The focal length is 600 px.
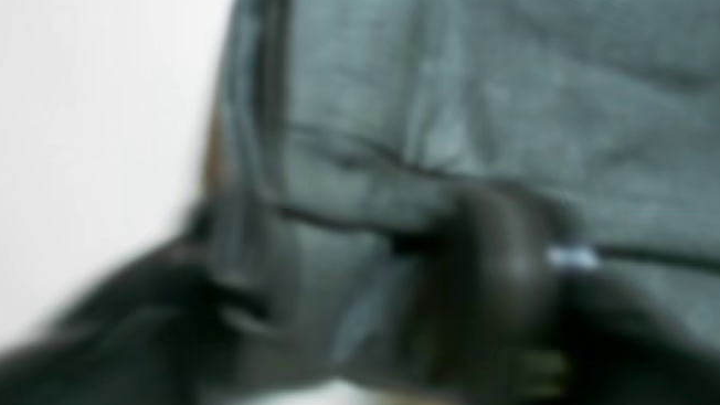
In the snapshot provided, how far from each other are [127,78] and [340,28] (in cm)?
4.3

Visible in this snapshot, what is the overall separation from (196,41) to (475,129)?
58 mm

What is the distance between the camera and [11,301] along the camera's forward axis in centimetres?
11.3

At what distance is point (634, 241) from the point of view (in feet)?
0.404

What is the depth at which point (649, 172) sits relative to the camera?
0.413ft

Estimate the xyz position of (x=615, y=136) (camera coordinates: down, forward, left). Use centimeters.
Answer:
(-1.3, 12.6, -5.3)

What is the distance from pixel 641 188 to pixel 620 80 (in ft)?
0.075

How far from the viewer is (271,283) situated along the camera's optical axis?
0.333 feet

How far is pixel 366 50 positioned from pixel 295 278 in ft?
0.147

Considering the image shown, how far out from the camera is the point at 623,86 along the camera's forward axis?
12.7cm

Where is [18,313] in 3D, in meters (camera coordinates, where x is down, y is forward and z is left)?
(0.021, 0.113, 0.065)

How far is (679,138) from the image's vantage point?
0.420ft

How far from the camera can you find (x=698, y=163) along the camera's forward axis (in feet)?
0.420

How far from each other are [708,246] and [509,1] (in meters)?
0.066

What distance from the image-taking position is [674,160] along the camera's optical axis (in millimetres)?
127

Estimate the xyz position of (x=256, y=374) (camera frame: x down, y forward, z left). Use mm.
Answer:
(33, 112, 20)

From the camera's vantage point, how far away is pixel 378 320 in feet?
0.347

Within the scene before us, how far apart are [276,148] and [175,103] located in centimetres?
2.7
